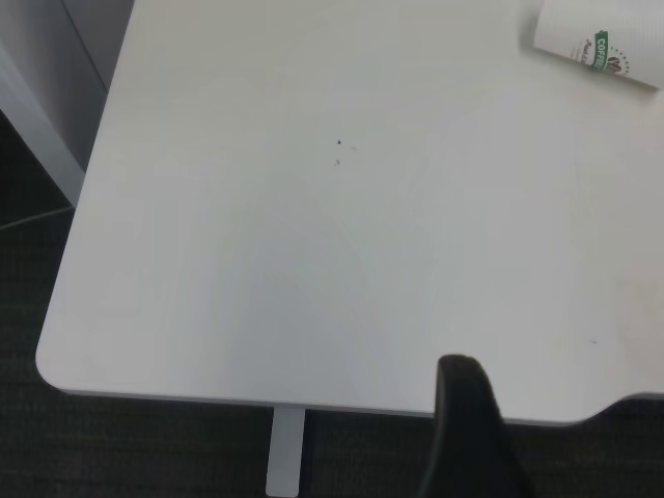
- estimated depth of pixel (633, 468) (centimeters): 13
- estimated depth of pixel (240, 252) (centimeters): 53
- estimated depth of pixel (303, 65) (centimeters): 62
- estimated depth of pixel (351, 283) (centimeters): 51
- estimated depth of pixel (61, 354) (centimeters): 49
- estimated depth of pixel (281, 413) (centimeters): 137
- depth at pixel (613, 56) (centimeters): 59
